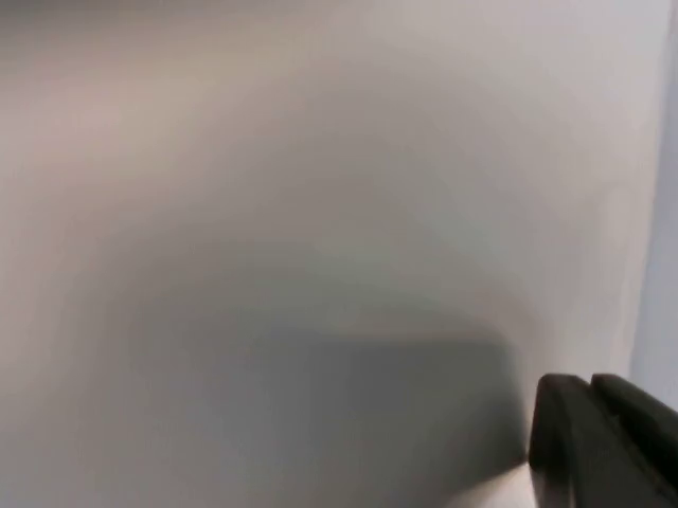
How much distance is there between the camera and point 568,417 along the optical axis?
0.09 metres

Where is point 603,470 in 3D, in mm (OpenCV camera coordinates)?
(33, 25, 80)

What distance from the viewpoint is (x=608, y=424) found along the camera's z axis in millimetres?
91

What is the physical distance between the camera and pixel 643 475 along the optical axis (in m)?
0.08

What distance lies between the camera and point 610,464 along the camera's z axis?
81 mm

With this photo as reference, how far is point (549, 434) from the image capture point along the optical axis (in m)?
0.10

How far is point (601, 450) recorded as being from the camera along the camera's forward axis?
0.277 feet

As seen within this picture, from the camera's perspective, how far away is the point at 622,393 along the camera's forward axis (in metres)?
0.10

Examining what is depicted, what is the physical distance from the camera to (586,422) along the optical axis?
9.2cm

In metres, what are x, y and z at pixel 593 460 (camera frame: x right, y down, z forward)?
(0.033, 0.024, 0.082)

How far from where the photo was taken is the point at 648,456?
89 millimetres
